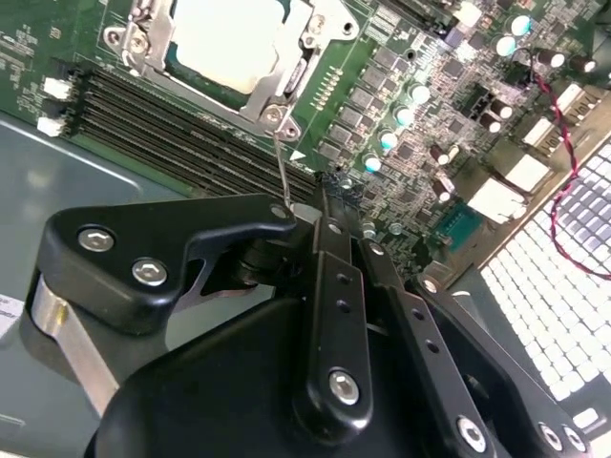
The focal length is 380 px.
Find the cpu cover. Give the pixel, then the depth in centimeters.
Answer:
[251,99], 18.2 centimeters

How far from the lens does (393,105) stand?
189 millimetres

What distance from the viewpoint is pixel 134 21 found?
168 millimetres

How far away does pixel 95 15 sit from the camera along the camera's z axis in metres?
0.172

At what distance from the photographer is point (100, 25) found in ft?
0.569

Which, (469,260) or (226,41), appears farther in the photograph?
(469,260)

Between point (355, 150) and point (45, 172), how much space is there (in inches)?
6.08

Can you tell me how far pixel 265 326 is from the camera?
0.077 metres

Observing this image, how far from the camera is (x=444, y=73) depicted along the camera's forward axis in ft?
0.594

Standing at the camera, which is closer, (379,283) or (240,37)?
(379,283)

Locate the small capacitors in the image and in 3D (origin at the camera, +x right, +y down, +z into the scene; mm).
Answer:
[388,140], at (42, -43, 190)

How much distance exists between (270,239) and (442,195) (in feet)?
0.418

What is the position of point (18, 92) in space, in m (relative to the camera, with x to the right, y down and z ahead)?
(-0.145, -0.069, 0.190)

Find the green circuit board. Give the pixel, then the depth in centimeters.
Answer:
(382,86), 17.9 centimeters

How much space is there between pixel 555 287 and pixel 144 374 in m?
0.159

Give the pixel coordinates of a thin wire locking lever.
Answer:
(282,162)

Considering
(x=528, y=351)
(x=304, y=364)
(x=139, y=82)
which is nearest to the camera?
(x=304, y=364)

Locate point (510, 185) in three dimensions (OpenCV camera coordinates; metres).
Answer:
(0.100, -0.020, 0.183)

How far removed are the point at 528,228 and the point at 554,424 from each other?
119 millimetres

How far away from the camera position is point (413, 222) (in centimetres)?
22.4

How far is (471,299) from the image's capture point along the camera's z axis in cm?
19.1
